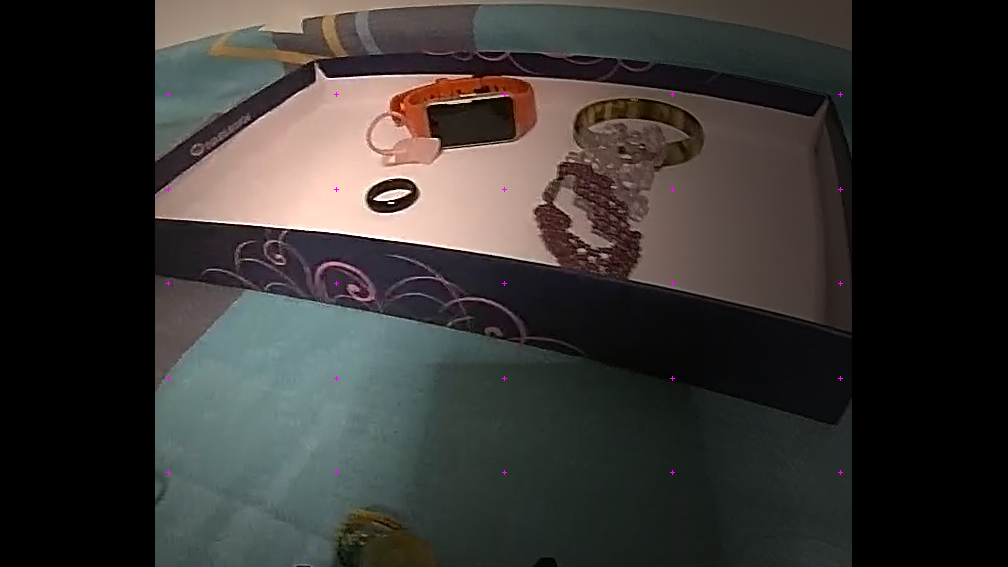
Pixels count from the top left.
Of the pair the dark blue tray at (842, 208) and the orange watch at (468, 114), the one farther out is the orange watch.
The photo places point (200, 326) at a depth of 8.1 inches.
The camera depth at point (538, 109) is 12.5 inches.
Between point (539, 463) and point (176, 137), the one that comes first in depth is point (539, 463).
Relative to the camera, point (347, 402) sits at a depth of 6.7 inches.
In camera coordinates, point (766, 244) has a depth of 8.6 inches.
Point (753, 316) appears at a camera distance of 5.6 inches.
